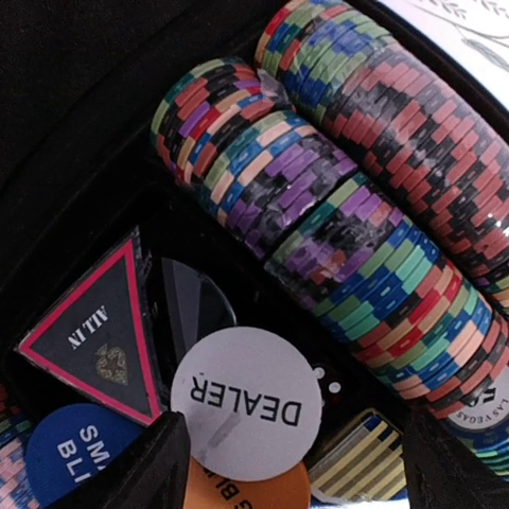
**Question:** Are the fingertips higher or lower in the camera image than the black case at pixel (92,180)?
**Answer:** In the camera image, the fingertips appear lower than the black case at pixel (92,180).

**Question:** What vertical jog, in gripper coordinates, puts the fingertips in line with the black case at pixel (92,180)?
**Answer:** The gripper's vertical error to the black case at pixel (92,180), expressed in its own frame, is 6.5 centimeters up.

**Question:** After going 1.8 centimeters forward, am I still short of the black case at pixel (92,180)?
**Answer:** Yep.

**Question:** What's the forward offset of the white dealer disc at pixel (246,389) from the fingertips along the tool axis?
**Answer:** In the gripper's forward direction, the gap from the tips to the white dealer disc at pixel (246,389) measures 1.0 centimeters.

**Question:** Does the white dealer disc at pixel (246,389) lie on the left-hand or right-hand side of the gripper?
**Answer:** Relative to the gripper, the white dealer disc at pixel (246,389) is on the left.

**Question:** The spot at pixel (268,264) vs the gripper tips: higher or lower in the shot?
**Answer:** In the shot, the spot at pixel (268,264) appears higher than the gripper tips.

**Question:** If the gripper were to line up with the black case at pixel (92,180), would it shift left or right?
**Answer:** Compared with the jaws, the black case at pixel (92,180) is off to the left.

